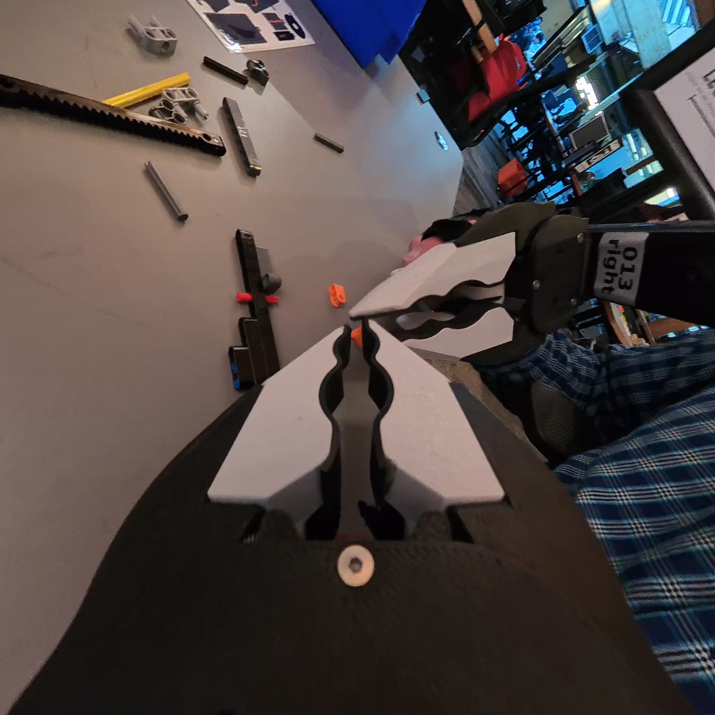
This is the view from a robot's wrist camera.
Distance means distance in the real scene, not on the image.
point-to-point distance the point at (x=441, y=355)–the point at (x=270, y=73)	27.8 centimetres
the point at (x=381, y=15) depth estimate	34.2 centimetres
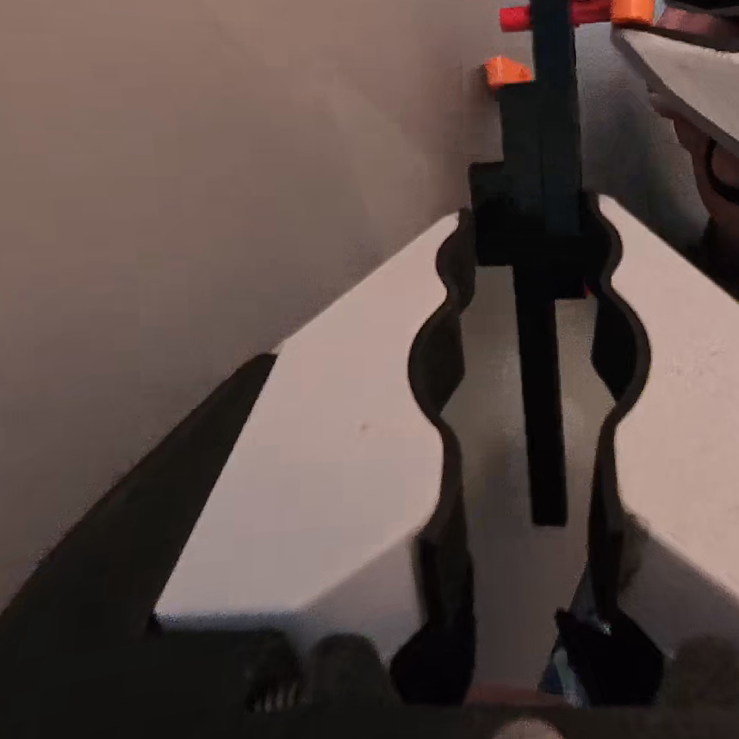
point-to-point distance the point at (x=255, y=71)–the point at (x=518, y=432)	11.6 centimetres
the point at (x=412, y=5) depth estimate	17.4 centimetres
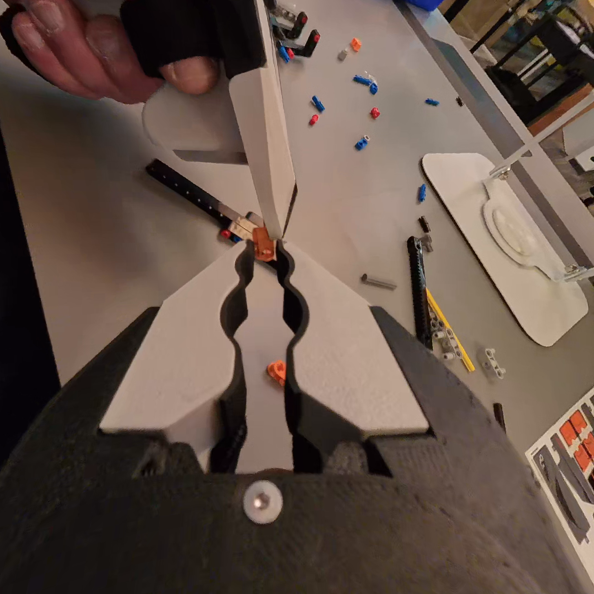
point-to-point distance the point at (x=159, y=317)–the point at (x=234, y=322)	2.4 centimetres
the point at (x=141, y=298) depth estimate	15.7 centimetres
